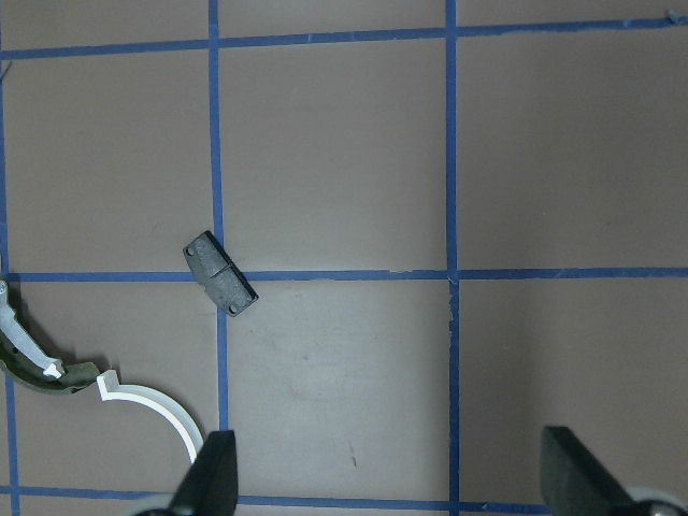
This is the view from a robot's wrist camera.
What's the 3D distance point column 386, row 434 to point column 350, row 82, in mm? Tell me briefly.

Straight-line distance, point column 386, row 434 to point column 350, row 82: 361 millimetres.

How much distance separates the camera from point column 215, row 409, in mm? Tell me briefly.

Along the camera's viewing axis, point column 215, row 409 is 527 millimetres out.

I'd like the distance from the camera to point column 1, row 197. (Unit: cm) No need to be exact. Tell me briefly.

Point column 1, row 197 has a depth from the camera of 54 centimetres.

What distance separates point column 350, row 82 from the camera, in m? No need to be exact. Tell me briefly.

Seen from the camera, point column 350, row 82 lies at a depth of 0.50 metres.

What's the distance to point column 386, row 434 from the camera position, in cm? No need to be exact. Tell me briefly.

Point column 386, row 434 lies at roughly 51 centimetres from the camera.

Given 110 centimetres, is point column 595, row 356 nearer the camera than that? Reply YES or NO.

YES

